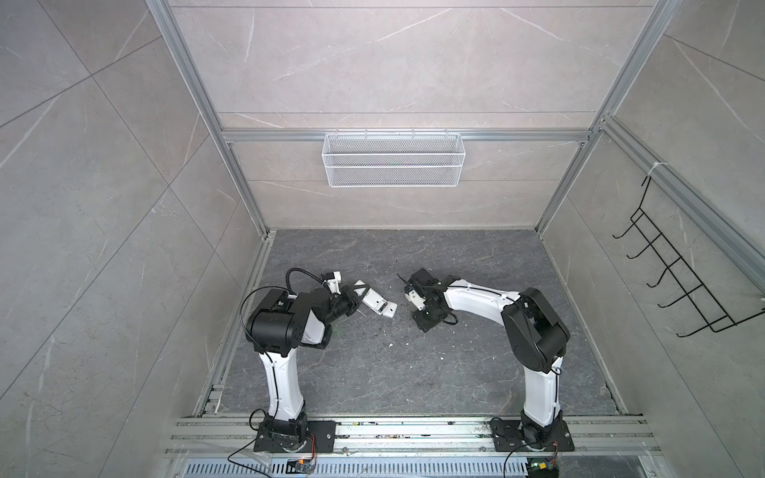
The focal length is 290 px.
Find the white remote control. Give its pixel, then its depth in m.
(373, 299), 0.941 m
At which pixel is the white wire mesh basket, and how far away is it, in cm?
(348, 163), 90.0 cm
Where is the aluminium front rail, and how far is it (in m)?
(356, 435), 0.766 m
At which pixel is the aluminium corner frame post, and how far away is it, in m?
(628, 65), 0.785 m
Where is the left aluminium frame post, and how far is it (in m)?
(168, 22), 0.701 m
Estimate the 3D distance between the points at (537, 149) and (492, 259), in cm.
41.6
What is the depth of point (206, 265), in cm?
89.6
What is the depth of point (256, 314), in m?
0.562
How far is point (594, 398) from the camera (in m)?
0.816
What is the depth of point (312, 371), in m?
0.859
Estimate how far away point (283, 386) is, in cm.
59.5
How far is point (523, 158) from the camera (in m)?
1.019
